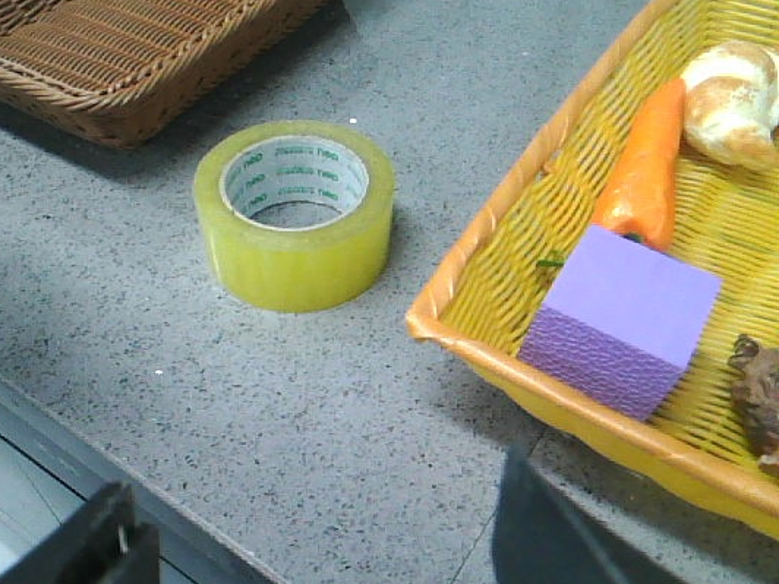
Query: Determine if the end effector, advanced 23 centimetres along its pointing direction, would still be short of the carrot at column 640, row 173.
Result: yes
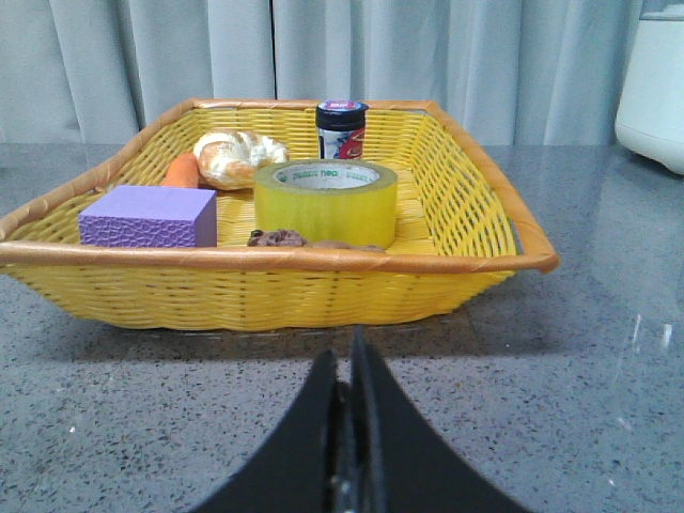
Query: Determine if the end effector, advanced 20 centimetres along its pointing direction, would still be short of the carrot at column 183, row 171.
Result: yes
